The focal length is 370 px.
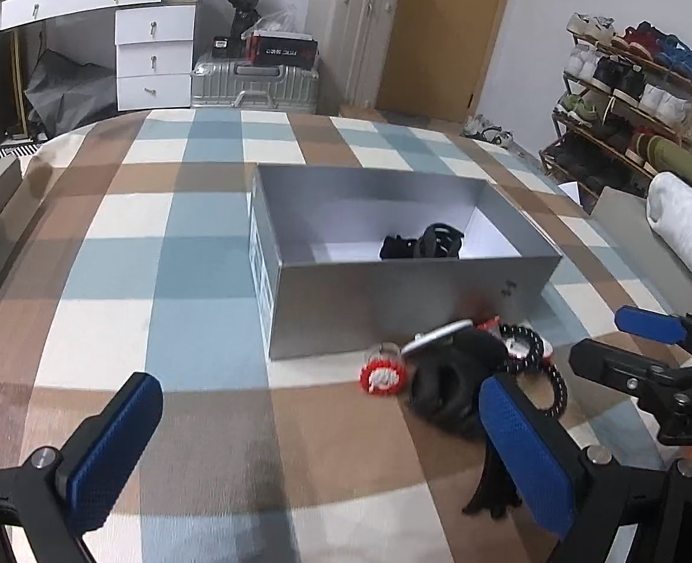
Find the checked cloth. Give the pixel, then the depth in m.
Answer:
(198,283), 0.215 m

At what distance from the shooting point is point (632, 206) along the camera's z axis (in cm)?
41.4

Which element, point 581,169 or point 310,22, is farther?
point 310,22

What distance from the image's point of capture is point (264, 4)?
142.7 centimetres

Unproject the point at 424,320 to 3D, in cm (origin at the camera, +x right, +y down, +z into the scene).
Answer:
(4.3, 2.1, 20.2)

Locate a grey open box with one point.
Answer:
(411, 307)

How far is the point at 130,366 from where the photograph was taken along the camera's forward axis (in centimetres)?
16.2

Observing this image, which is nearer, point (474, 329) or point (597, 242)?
point (474, 329)

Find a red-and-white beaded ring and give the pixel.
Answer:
(384, 378)

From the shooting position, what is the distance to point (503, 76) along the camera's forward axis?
6.208 feet

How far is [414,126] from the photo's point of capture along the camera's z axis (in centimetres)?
194.0

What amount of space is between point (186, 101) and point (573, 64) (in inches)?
65.01

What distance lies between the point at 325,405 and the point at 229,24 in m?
1.923

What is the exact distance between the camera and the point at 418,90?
2.015 metres

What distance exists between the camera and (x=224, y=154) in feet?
1.155

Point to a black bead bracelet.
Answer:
[554,389]

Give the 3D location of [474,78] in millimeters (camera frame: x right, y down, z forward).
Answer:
(838, -1277, 2036)

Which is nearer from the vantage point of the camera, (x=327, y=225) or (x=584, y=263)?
(x=327, y=225)

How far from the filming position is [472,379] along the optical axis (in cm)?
16.7

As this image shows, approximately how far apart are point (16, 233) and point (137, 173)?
12.9cm

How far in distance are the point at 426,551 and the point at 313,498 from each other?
5.5 centimetres
